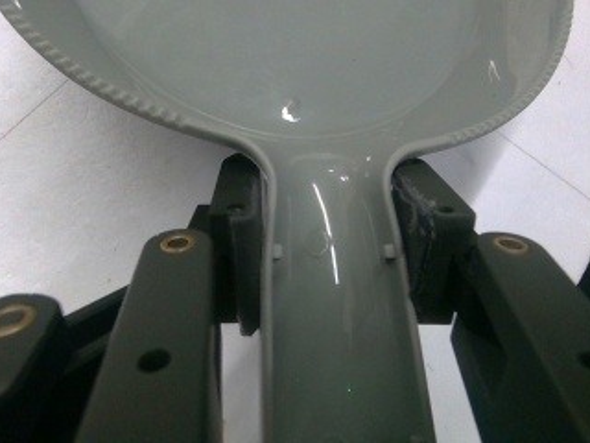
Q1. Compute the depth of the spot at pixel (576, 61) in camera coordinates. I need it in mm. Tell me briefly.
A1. It's roughly 174 millimeters from the lens.

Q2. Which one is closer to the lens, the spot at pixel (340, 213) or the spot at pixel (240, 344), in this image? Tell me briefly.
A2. The spot at pixel (340, 213) is closer.

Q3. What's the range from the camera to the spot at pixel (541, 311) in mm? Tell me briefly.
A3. 62 millimeters, roughly.

